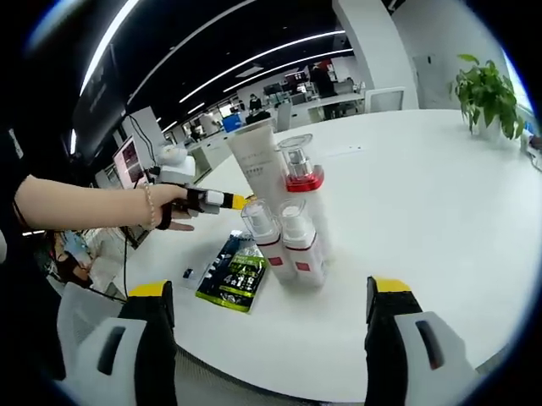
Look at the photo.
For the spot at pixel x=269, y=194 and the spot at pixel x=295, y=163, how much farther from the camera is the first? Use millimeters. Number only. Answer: 43
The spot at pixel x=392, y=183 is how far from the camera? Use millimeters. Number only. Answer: 306
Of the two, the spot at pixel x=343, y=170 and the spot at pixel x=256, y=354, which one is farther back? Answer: spot at pixel x=343, y=170
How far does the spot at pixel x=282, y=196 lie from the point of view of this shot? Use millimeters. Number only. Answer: 211
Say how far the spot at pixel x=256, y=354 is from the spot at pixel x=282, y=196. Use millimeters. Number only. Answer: 195
